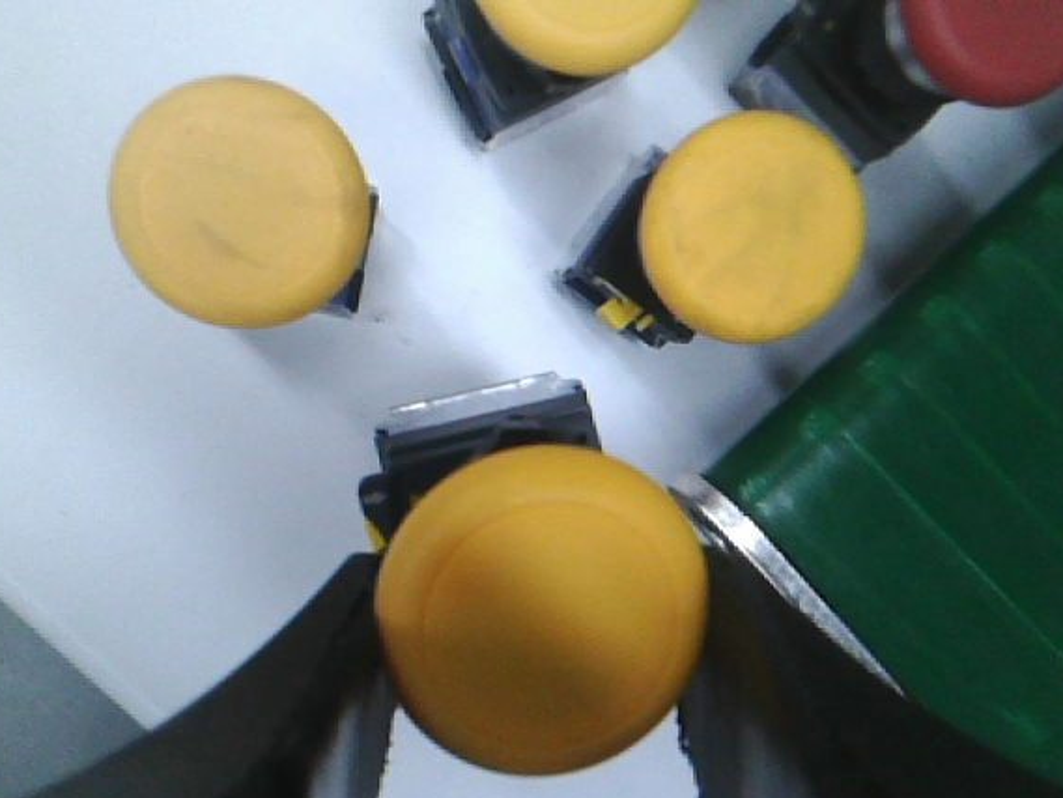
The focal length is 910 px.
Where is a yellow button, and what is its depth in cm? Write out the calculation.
Position in the image: (544, 584)
Opposite edges: (378, 610), (705, 610)
Size in pixels = 705 − 378 = 327 px
True size ≈ 4.0 cm
Distance from the camera = focal length × true size / size in pixels = 910 × 4.0 / 327 = 11.1 cm
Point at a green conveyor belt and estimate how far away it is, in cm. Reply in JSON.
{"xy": [946, 481], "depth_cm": 16.7}
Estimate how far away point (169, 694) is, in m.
0.216
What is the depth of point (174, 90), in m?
0.138
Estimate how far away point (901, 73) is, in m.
0.169
